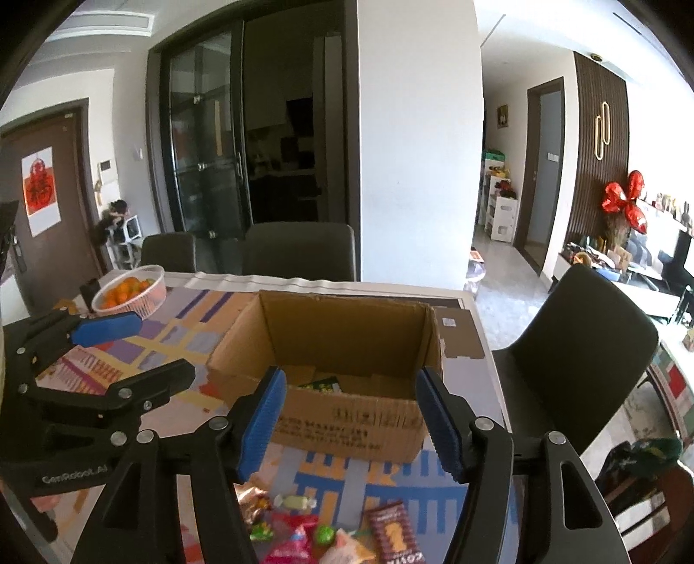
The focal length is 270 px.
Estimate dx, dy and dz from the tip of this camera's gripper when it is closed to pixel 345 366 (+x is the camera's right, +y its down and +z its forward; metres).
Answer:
(-0.009, 0.066, 0.268)

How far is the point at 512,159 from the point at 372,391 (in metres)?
3.789

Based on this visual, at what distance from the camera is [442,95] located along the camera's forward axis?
92.3 centimetres

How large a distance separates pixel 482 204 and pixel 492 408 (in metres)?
3.809

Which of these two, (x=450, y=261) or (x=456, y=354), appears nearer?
(x=456, y=354)

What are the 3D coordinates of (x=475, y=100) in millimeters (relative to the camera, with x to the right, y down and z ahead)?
(585, -930, 898)

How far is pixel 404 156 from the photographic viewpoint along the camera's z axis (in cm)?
112.7

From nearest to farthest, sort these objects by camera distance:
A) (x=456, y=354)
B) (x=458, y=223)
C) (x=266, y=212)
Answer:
(x=456, y=354), (x=458, y=223), (x=266, y=212)

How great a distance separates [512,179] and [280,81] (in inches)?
119.63

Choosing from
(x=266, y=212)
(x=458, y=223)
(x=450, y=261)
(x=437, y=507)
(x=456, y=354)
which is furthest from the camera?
(x=266, y=212)

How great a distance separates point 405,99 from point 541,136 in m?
2.578

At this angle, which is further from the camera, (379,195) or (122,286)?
(379,195)

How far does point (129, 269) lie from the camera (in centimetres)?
161.9

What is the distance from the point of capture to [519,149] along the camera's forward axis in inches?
98.61

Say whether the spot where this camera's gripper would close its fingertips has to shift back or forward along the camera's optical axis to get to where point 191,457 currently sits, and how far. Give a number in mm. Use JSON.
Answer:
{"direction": "back", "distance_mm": 72}

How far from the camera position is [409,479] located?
0.265m

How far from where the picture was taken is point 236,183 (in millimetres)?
1464

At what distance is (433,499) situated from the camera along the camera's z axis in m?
0.238

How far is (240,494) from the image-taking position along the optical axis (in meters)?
0.222

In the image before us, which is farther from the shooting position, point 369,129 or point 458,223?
point 458,223

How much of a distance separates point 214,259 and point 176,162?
32.43 inches

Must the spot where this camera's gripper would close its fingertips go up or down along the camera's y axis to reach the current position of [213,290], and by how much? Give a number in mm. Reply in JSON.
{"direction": "up", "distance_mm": 58}

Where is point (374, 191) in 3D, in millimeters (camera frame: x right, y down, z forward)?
(117, -534, 1250)

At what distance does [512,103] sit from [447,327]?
384.5cm

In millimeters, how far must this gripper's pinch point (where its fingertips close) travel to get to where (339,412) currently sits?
115

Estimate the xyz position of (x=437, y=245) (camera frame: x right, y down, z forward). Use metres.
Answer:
(0.456, -0.279, 1.337)

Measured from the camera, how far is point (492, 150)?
315.0cm
